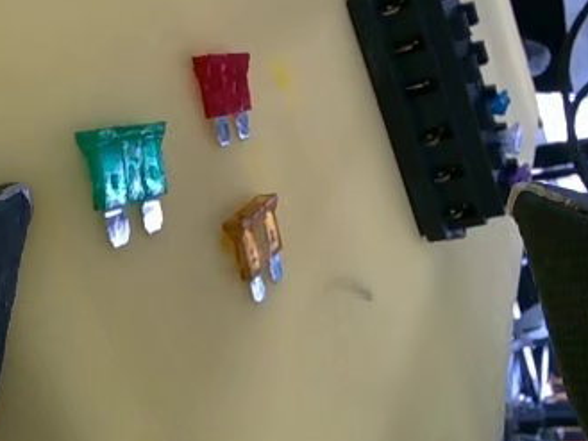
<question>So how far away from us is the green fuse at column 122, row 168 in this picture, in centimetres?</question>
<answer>Roughly 11.2 cm from the viewpoint.</answer>
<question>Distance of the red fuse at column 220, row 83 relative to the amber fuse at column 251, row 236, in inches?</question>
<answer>Somewhere around 1.3 in.</answer>
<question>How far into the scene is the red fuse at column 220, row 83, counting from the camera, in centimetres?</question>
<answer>Roughly 14.4 cm.</answer>
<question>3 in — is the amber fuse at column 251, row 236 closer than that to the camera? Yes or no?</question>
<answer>No</answer>
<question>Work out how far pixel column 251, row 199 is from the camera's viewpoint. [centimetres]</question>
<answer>Looks like 15.4 cm.</answer>
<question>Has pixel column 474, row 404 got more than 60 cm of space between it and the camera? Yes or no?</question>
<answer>No</answer>
